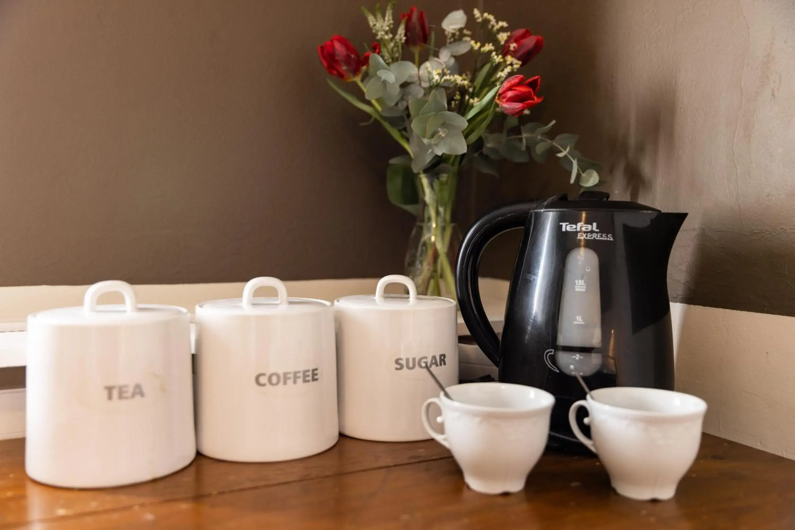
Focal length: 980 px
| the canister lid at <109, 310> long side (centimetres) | 12.7 |
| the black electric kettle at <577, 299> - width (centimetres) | 21.5 |
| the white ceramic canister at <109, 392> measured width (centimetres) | 13.1 |
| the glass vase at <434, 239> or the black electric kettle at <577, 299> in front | black electric kettle |
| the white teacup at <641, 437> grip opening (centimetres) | 10.3 |
